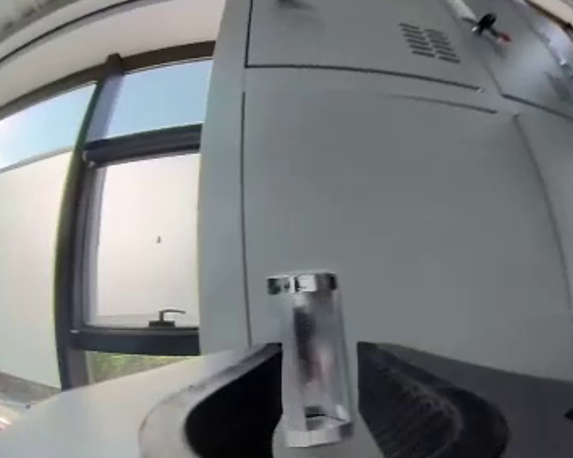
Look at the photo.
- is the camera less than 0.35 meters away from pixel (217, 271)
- Yes
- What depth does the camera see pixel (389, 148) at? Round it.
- Approximately 0.17 meters
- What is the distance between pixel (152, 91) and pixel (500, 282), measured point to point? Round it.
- Approximately 1.63 meters
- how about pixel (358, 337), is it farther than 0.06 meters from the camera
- Yes
